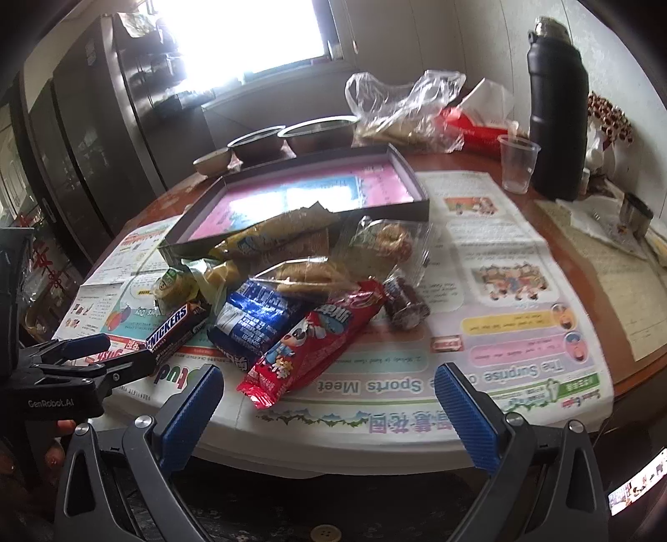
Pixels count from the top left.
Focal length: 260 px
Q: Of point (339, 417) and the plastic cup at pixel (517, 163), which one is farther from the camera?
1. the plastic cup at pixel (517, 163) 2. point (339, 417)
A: 1
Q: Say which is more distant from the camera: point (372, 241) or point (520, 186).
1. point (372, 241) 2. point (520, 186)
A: 2
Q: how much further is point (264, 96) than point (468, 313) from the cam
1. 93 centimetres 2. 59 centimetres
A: 1
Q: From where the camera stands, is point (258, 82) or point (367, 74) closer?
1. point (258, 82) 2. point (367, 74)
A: 2
